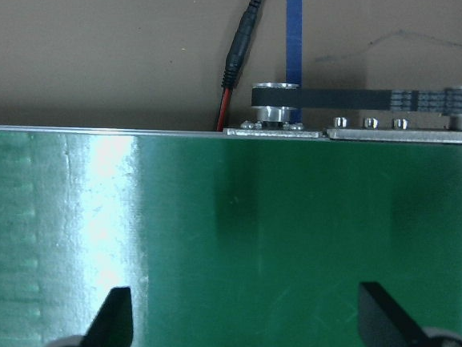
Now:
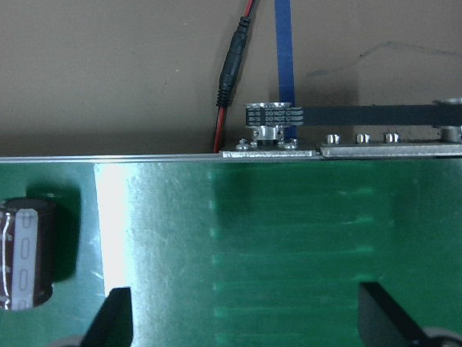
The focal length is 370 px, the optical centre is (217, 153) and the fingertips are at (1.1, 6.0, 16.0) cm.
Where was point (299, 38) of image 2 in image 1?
[309, 22]
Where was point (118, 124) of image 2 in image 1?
[119, 101]
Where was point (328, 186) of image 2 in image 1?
[334, 171]
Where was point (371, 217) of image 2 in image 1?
[375, 207]
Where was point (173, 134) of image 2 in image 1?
[176, 113]
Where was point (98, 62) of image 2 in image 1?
[103, 37]
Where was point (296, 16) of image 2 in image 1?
out of view
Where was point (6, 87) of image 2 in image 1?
[7, 57]
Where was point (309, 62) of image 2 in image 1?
[318, 47]
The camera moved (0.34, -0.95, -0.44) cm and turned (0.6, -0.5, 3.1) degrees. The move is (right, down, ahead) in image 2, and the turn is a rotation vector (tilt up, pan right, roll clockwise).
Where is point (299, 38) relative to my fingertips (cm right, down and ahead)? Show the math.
Same point in image 1: (309, 22)
Lens distortion: small
With the camera's turn undone = (309, 22) rotated by (-0.6, 0.5, -3.1) degrees = (305, 21)
Parallax in y = 21 - 38 = -17 px
Pixels from centre = 21 - 153 = -132 px
Depth = (focal length * move down - pixels from centre * move ahead) / parallax = (370 * (-0.95) - (-132) * (-0.44)) / (-17) = (-351.5 - 58.08) / (-17) = -409.58 / (-17) = 24.1 cm
Right of the camera = (x - centre x) * depth / focal length = (299 - 217) * 24.1 / 370 = 5.3 cm
Down from the camera = (y - centre y) * depth / focal length = (38 - 153) * 24.1 / 370 = -7.5 cm
From the fingertips = (right, down, depth) - fingertips = (5.3, -7.5, 24.1) - (1.1, 6.0, 16.0) = (4.2, -13.5, 8.1) cm
Between the fingers? no
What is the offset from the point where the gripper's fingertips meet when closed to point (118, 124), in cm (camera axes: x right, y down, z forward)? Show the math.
Same point in image 1: (119, 101)
Lens distortion: small
With the camera's turn undone = (119, 101) rotated by (-0.6, 0.5, -3.1) degrees = (120, 110)
Parallax in y = 110 - 124 = -14 px
Pixels from centre = 110 - 153 = -43 px
Depth = (focal length * move down - pixels from centre * move ahead) / parallax = (370 * (-0.95) - (-43) * (-0.44)) / (-14) = (-351.5 - 18.92) / (-14) = -370.42 / (-14) = 26.5 cm
Right of the camera = (x - centre x) * depth / focal length = (118 - 217) * 26.5 / 370 = -7.1 cm
Down from the camera = (y - centre y) * depth / focal length = (124 - 153) * 26.5 / 370 = -2.1 cm
From the fingertips = (right, down, depth) - fingertips = (-7.1, -2.1, 26.5) - (1.1, 6.0, 16.0) = (-8.2, -8.1, 10.5) cm
Between the fingers? no
